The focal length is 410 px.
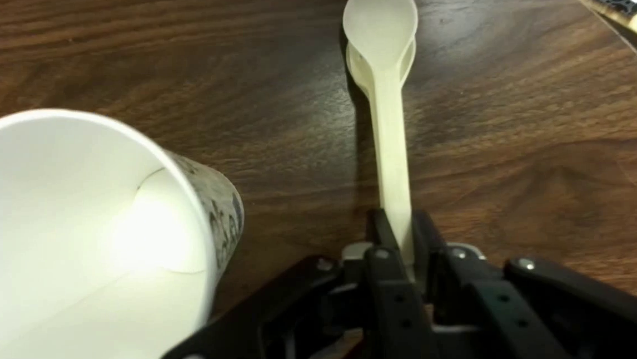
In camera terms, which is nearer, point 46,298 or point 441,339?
point 441,339

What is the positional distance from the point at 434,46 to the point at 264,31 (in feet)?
0.309

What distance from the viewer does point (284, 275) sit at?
4.57 inches

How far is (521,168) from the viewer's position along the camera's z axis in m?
0.226

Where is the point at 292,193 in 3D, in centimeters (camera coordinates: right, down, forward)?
(-1.5, 0.8, 23.0)

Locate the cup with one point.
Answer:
(217,211)

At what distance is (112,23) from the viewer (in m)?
0.228

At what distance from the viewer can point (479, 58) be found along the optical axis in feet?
0.738

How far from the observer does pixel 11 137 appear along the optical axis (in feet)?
0.399

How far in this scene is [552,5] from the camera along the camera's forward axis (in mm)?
223

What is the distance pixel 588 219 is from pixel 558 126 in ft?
0.180

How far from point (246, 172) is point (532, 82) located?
0.545 feet

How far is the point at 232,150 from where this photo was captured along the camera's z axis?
22.9cm

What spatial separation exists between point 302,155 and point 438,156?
0.250 feet

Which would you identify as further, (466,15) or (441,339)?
(466,15)

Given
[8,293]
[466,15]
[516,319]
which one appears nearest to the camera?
[516,319]

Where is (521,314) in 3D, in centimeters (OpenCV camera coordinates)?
(4.6, 3.0, 9.1)

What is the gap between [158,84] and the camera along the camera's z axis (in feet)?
0.750
